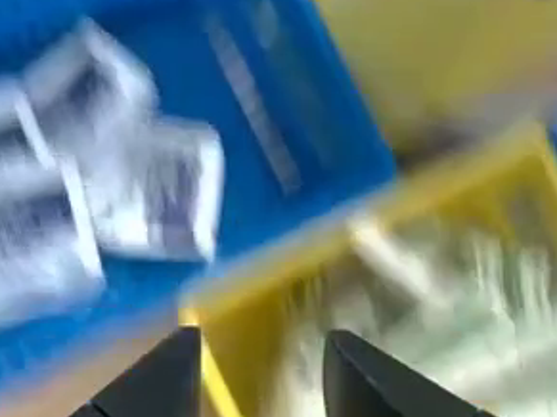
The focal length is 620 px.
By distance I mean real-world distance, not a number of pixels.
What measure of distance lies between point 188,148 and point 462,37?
103mm

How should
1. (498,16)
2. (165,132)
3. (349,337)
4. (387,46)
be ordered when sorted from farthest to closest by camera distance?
1. (165,132)
2. (387,46)
3. (498,16)
4. (349,337)

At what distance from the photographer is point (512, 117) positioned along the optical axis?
0.198 m

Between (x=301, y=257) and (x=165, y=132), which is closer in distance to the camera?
(x=301, y=257)

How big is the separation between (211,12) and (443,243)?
126mm

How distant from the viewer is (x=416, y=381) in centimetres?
8.4

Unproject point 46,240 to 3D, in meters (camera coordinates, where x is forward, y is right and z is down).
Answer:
(0.201, -0.078, 0.010)

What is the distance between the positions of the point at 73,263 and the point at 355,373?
14.0 cm

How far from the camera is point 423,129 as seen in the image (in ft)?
0.692

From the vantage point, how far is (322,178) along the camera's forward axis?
22.9 cm

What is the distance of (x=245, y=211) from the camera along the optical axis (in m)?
0.240

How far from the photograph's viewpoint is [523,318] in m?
0.200

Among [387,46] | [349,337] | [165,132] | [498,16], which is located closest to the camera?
[349,337]

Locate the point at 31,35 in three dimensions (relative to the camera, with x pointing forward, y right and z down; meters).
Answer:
(0.210, -0.085, -0.060)

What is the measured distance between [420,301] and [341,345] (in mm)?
100

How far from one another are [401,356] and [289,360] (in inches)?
1.33

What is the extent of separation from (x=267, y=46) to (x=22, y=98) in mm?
88

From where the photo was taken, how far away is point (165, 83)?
0.239m

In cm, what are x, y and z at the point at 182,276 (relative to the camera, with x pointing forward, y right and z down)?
(21.8, -3.4, 2.4)

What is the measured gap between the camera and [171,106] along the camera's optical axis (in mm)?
238

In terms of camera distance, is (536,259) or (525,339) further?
(536,259)

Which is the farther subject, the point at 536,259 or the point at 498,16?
the point at 536,259

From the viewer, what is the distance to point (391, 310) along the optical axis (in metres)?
0.196
